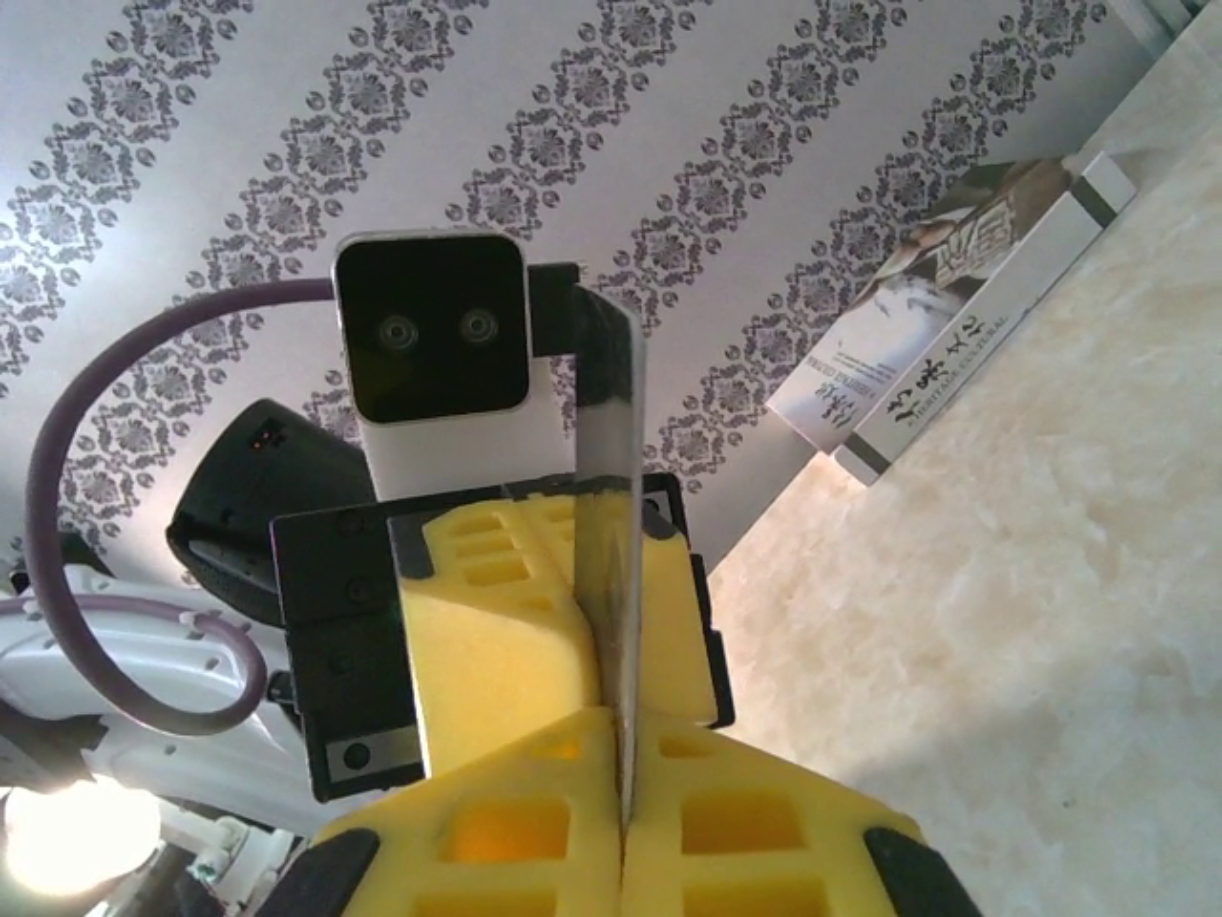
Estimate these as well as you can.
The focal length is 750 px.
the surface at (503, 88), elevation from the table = 0.389 m
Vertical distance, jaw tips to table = 0.254 m
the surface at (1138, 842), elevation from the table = 0.000 m
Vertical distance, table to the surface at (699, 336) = 0.131 m
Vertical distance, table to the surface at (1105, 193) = 0.019 m
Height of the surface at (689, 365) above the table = 0.121 m
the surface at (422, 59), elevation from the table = 0.451 m
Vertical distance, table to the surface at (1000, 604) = 0.000 m
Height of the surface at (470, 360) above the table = 0.294 m
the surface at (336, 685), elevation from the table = 0.275 m
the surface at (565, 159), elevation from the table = 0.317 m
